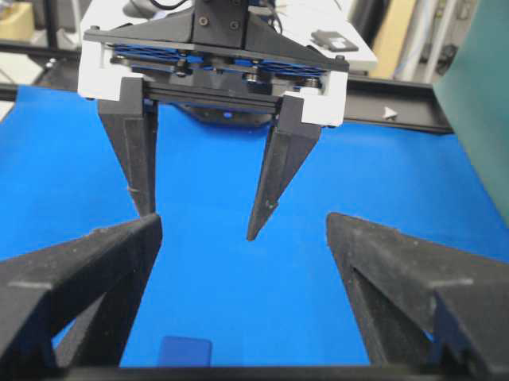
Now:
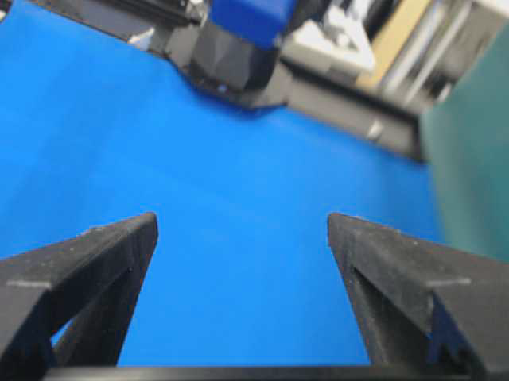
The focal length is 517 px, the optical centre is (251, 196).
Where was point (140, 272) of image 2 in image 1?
on the gripper
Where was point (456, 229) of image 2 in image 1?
[498, 186]
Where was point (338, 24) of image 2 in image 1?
[330, 29]
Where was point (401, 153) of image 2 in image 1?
[423, 130]
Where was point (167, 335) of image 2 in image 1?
[225, 356]
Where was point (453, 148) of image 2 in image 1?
[473, 108]
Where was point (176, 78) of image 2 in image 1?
[183, 118]
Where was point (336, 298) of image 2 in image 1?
hidden
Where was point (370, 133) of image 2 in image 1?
[385, 119]
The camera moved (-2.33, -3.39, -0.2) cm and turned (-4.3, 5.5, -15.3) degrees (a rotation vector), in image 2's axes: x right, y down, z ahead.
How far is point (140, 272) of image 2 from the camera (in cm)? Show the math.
In image 1: it moves with the camera, so can't triangulate
Estimated depth ≈ 13.9 cm
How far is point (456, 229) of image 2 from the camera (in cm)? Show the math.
In image 1: (498, 186)
Lens distortion: small
Without the rotation = (498, 186) rotated by (4.3, -5.5, 15.3) degrees = (439, 205)
Parallax in y = 205 - 229 = -24 px
Pixels from centre = 205 - 196 = 9 px
Depth = (focal length * move down - pixels from centre * move ahead) / parallax = (517 * (-3.39) - 9 * (-0.2)) / (-24) = (-1752.63 - (-1.8)) / (-24) = -1750.83 / (-24) = 73.0 cm
